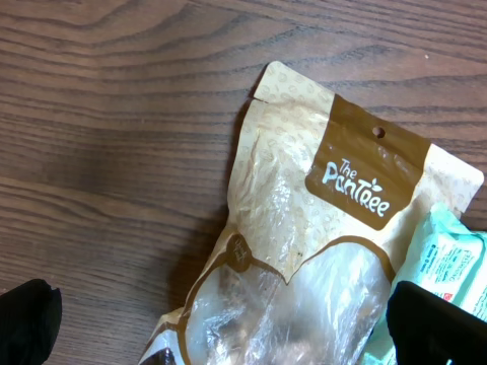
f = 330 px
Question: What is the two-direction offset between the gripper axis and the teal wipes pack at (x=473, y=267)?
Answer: In the gripper's own frame, pointing the fingers straight at the teal wipes pack at (x=473, y=267) calls for a shift of 14.6 centimetres right and 5.0 centimetres down.

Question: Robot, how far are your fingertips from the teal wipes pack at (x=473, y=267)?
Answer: Around 17.1 centimetres to the teal wipes pack at (x=473, y=267).

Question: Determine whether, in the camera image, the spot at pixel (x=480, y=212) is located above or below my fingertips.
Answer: The spot at pixel (x=480, y=212) appears above the fingertips in the camera image.

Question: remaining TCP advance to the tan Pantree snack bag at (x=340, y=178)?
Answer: Roughly 9.4 centimetres.

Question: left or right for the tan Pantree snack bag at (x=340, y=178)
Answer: Hmm, right.

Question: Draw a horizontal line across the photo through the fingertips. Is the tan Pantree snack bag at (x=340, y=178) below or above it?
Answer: In the photo, the tan Pantree snack bag at (x=340, y=178) is above the fingertips.

